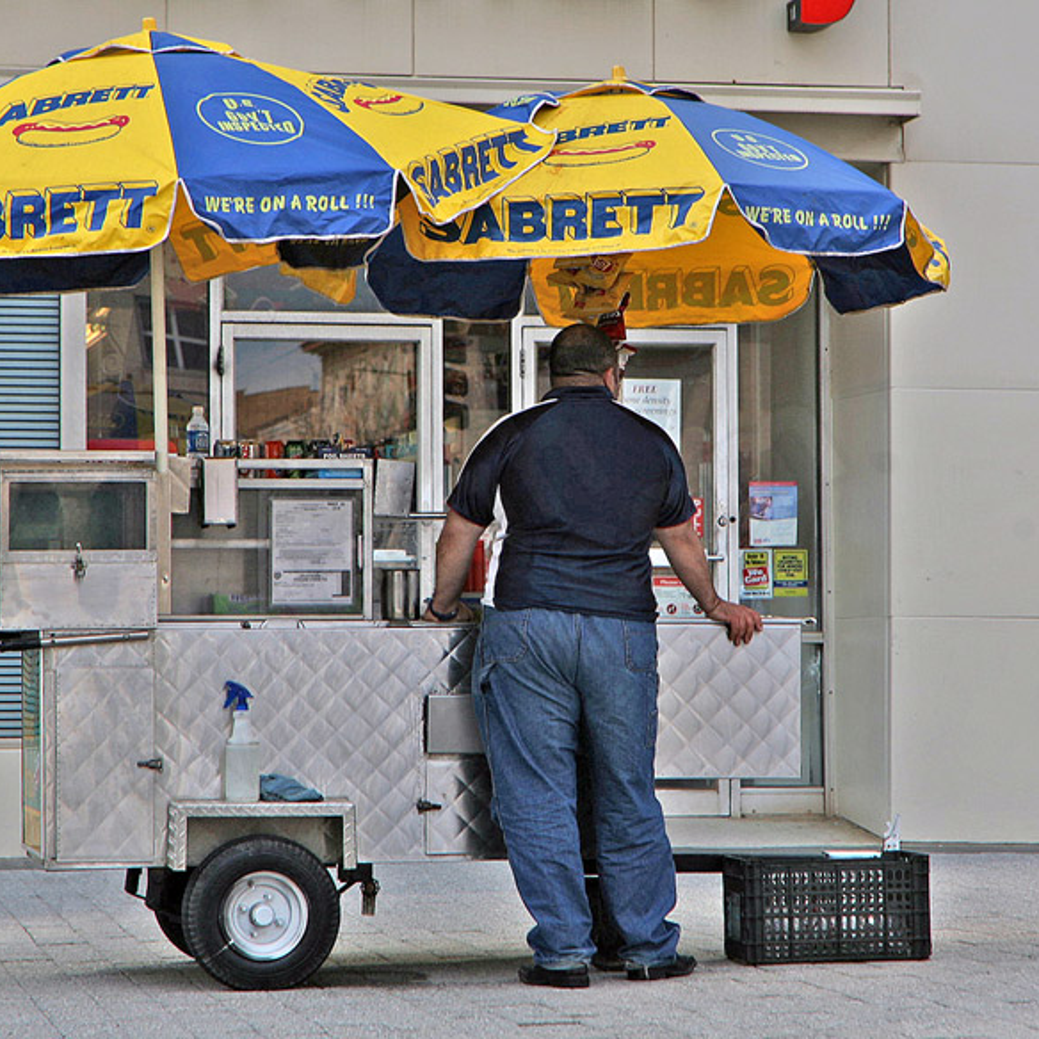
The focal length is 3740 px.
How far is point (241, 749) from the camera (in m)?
11.805
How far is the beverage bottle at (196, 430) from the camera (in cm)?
1442.6
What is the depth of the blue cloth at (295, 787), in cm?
1189.8
